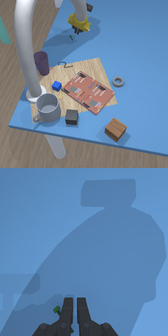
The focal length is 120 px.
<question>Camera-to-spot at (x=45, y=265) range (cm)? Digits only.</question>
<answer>19.4</answer>
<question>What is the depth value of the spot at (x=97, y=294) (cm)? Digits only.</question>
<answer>16.5</answer>
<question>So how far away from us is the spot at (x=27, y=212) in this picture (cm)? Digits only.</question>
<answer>23.1</answer>
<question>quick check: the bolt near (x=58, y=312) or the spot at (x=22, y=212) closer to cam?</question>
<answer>bolt near (x=58, y=312)</answer>
